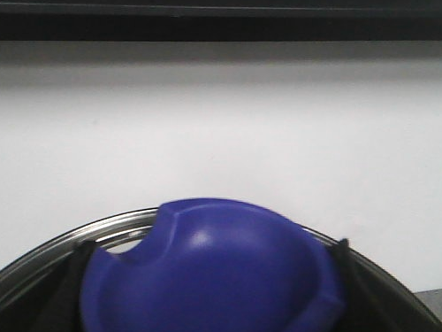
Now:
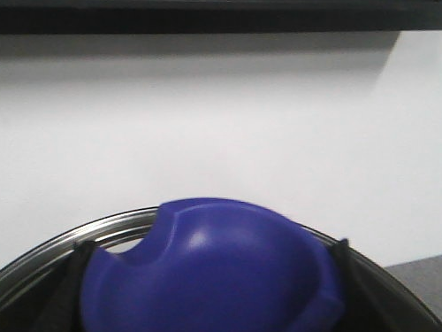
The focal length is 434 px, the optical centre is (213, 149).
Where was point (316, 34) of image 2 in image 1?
[396, 43]
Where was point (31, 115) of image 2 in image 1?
[113, 115]
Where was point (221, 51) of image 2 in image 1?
[297, 58]
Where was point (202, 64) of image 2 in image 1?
[278, 70]
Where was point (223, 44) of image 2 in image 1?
[299, 51]
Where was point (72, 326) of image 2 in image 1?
on the gripper
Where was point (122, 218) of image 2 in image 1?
moved
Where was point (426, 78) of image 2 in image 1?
out of view
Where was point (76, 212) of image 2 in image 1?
hidden
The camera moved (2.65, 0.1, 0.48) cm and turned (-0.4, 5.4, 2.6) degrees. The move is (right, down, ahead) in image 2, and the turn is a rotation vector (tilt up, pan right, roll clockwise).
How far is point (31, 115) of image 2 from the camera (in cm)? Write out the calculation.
In image 1: (113, 115)
Lens distortion: small
Without the rotation = (113, 115) rotated by (0.4, -5.4, -2.6) degrees = (67, 117)
Disparity in x = 67 - 31 = 36 px
Pixels from centre = 67 - 213 = -146 px
Depth = (focal length * move right - pixels from centre * move ahead) / disparity = (434 * 2.65 - (-146) * 0.48) / 36 = (1150.1 - (-70.08)) / 36 = 1220.18 / 36 = 33.9 cm
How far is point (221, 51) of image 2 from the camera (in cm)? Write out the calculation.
In image 1: (297, 58)
Lens distortion: small
Without the rotation = (297, 58) rotated by (0.4, -5.4, -2.6) degrees = (251, 53)
Disparity in x = 251 - 221 = 30 px
Pixels from centre = 251 - 213 = 38 px
Depth = (focal length * move right - pixels from centre * move ahead) / disparity = (434 * 2.65 - 38 * 0.48) / 30 = (1150.1 - 18.24) / 30 = 1131.86 / 30 = 37.7 cm
